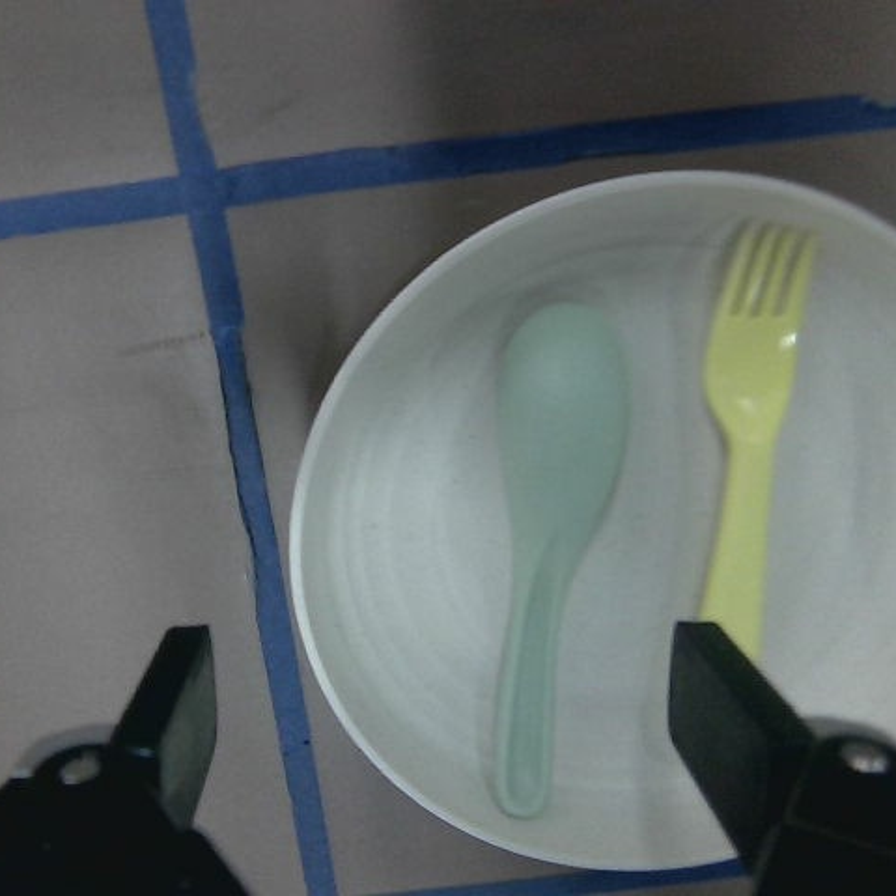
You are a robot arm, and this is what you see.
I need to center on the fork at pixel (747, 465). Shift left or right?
Should be right.

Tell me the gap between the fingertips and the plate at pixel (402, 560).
Estimated at 0.096 m.

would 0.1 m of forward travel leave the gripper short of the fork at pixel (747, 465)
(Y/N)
N.

